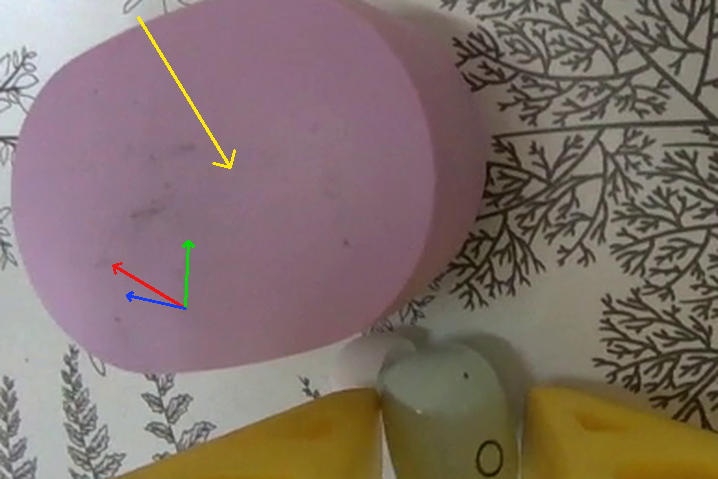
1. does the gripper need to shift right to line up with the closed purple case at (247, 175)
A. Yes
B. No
B.
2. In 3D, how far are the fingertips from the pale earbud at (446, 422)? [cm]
0.4cm.
